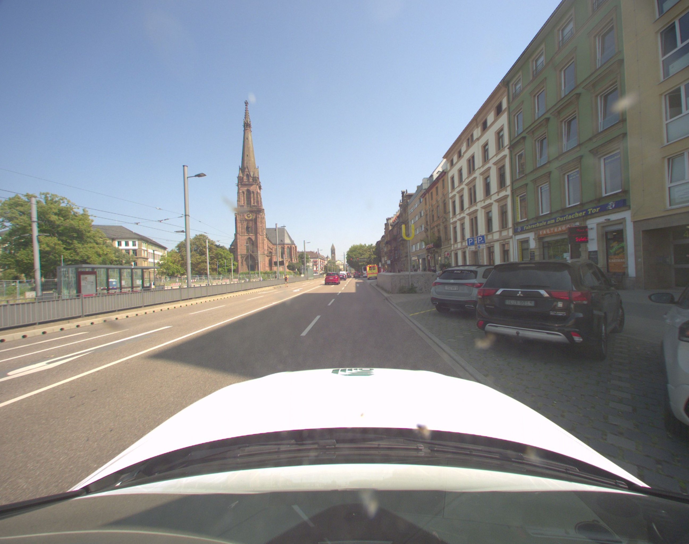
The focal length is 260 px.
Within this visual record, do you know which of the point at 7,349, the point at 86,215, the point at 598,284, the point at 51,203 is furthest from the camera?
the point at 86,215

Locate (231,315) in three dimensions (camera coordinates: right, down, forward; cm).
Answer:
(-451, 169, 991)

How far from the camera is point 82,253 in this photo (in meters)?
56.2

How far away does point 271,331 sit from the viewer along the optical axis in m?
6.83

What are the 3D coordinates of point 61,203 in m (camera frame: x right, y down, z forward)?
(-63.20, -14.45, 56.69)

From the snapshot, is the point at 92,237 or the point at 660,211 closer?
the point at 660,211

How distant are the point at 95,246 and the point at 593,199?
8634cm

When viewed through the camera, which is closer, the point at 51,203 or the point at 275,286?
the point at 275,286

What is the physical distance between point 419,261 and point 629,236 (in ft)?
140

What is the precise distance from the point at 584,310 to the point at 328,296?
13.8 metres

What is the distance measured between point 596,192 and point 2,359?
23.6 metres

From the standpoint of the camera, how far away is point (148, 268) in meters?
26.0

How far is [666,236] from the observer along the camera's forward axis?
1206cm

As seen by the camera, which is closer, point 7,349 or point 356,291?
point 7,349

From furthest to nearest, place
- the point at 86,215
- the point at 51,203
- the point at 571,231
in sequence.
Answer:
1. the point at 86,215
2. the point at 51,203
3. the point at 571,231

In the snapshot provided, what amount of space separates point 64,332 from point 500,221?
94.0ft

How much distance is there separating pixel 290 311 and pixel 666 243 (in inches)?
690

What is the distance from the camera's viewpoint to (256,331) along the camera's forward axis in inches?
268

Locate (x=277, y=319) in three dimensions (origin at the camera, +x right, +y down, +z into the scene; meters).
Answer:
(-2.34, 1.60, 8.41)

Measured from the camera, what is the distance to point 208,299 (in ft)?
61.2

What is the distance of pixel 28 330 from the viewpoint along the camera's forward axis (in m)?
8.50

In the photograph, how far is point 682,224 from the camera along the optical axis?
1072 cm

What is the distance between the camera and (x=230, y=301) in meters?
16.8
